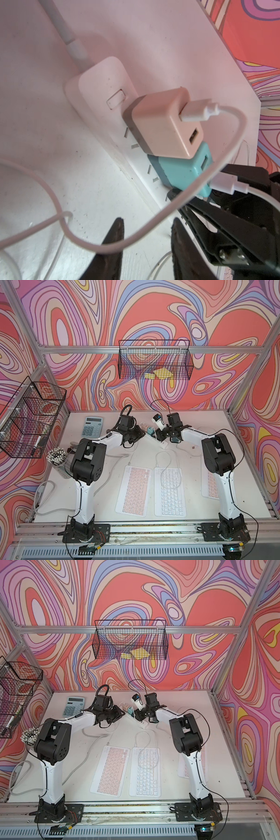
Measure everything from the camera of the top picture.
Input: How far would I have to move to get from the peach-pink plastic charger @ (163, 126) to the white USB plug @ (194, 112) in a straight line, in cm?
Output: Approx. 2.0 cm
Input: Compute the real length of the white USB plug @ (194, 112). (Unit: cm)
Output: Approx. 2.0 cm
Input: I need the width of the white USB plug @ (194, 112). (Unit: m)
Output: Approx. 0.011 m
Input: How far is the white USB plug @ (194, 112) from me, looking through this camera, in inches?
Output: Approx. 3.3 in
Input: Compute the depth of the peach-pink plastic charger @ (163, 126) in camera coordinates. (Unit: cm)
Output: Approx. 9.4 cm
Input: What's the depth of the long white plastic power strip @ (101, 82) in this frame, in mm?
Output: Approx. 105 mm
